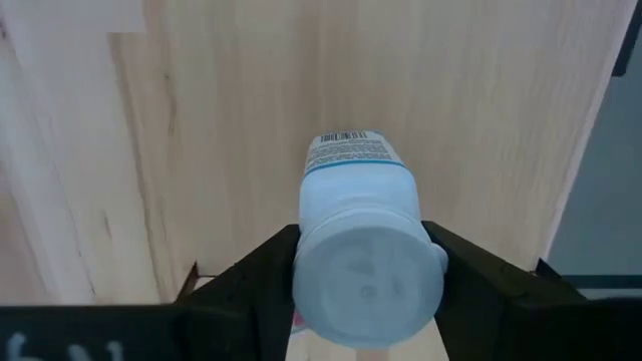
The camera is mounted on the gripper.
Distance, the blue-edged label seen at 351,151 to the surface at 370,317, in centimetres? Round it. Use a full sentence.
The blue-edged label seen at 351,151 and the surface at 370,317 sit about 5 cm from each other.
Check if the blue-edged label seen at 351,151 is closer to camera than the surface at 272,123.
Yes.
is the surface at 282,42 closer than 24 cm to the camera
Yes.
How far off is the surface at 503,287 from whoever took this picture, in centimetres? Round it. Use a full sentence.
From the viewpoint of this photo, the surface at 503,287 is 6 cm away.
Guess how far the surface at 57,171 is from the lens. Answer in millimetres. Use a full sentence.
From where the picture was taken, the surface at 57,171 is about 196 mm away.
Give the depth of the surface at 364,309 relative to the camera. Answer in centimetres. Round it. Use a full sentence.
Relative to the camera, the surface at 364,309 sits at a depth of 8 cm.
